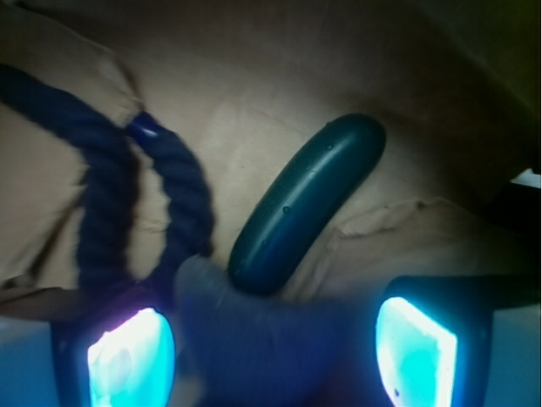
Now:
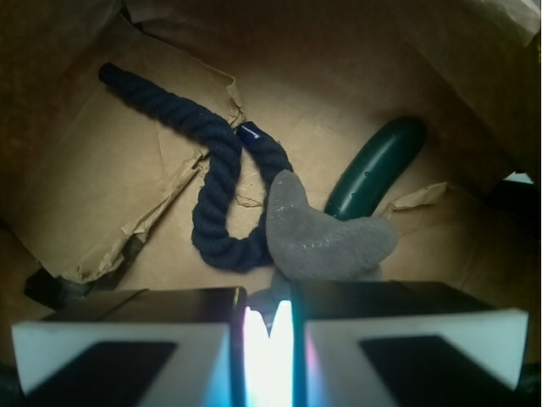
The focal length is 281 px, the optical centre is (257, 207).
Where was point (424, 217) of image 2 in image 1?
[391, 242]
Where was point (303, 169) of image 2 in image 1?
[226, 175]
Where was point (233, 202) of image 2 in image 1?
[131, 228]
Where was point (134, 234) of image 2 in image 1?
[8, 280]
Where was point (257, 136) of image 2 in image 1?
[153, 136]
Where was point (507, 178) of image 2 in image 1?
[517, 180]
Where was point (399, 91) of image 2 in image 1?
[354, 53]
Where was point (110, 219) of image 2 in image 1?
out of view
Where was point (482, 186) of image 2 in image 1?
[480, 192]
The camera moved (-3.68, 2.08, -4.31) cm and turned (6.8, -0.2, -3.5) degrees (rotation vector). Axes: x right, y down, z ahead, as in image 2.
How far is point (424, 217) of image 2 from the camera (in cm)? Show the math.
In image 1: (391, 242)
Lens distortion: small
Corrected for the turn = (391, 242) rotated by (-6.8, 0.2, 3.5) degrees = (392, 285)
Parallax in y = 285 - 217 = 68 px
Pixels from centre = 285 - 207 = 78 px
Depth = (focal length × move down - pixels from centre × move ahead) / parallax = (281 × 2.08 - 78 × (-4.31)) / 68 = (584.48 - (-336.18)) / 68 = 920.66 / 68 = 13.5 cm
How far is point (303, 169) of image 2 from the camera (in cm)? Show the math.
In image 1: (226, 175)
Lens distortion: small
Corrected for the turn = (226, 175) rotated by (-6.8, 0.2, 3.5) degrees = (228, 207)
Parallax in x = 228 - 303 = -75 px
Pixels from centre = 228 - 257 = -29 px
Depth = (focal length × move right - pixels from centre × move ahead) / parallax = (281 × (-3.68) - (-29) × (-4.31)) / (-75) = (-1034.08 - 124.99) / (-75) = -1159.07 / (-75) = 15.5 cm
